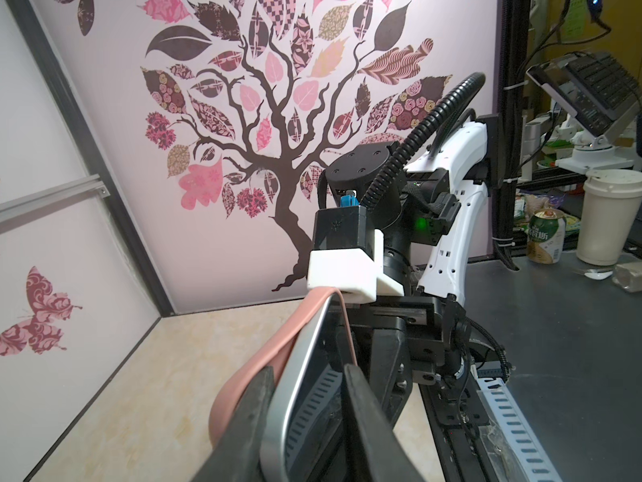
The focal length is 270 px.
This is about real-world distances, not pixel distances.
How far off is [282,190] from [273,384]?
2.144ft

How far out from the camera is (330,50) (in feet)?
1.895

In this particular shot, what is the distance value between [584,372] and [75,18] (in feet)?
3.921

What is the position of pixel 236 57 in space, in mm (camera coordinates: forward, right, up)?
(590, -194, 393)

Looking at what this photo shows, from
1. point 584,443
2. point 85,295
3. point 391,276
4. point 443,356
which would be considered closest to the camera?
point 443,356

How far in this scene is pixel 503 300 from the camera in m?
0.609

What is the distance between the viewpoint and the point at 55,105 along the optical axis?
62.4 centimetres

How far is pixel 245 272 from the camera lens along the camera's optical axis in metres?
0.828

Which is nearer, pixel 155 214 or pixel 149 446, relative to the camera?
pixel 149 446

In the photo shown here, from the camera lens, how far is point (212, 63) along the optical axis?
596mm

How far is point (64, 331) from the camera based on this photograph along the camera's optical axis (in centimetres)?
60.8

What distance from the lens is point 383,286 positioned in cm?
17.6

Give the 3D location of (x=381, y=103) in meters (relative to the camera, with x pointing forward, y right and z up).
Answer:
(0.617, 0.138, 0.298)

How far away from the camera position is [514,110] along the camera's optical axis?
1.912ft

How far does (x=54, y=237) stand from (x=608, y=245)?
4.101 ft

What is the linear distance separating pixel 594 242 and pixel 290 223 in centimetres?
69.9

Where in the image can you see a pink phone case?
(250,371)

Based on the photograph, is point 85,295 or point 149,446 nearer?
point 149,446
